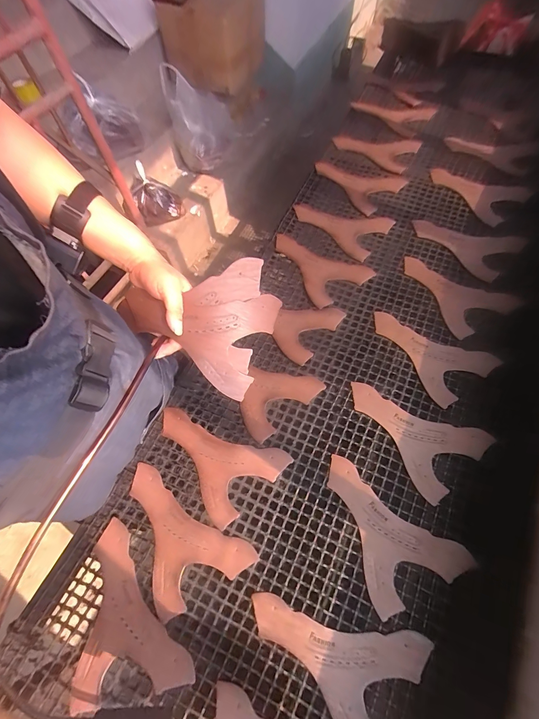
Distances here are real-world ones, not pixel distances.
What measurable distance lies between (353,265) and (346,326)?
164 millimetres

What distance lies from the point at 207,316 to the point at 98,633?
47.0 centimetres

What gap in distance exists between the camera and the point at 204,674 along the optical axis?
0.399 m

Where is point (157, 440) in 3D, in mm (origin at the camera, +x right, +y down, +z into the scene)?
(-197, 145, 554)

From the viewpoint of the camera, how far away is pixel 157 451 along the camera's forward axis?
1.793 feet

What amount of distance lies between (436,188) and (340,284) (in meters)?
0.409

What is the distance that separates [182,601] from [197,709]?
12.1 cm

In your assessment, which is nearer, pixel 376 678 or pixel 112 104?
pixel 376 678

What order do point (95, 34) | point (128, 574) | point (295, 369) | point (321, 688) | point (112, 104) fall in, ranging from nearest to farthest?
point (321, 688) → point (128, 574) → point (295, 369) → point (112, 104) → point (95, 34)

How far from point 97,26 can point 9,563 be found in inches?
91.35

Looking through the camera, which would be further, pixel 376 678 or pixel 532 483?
pixel 532 483

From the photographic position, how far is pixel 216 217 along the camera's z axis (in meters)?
1.780

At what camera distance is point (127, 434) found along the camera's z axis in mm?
385

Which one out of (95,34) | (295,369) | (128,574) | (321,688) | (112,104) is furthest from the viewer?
(95,34)

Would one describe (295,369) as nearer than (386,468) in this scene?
No

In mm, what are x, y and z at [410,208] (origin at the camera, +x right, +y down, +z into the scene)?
(363, -382, 858)

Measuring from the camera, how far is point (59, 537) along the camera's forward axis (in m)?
1.116

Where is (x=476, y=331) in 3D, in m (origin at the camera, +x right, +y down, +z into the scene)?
(0.410, -0.053, 0.645)

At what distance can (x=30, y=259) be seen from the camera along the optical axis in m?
0.225

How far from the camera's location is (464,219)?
2.711 ft

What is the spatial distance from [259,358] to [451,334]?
15.11 inches

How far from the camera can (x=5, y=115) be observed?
358 millimetres

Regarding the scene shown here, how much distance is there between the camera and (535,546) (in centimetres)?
42.9
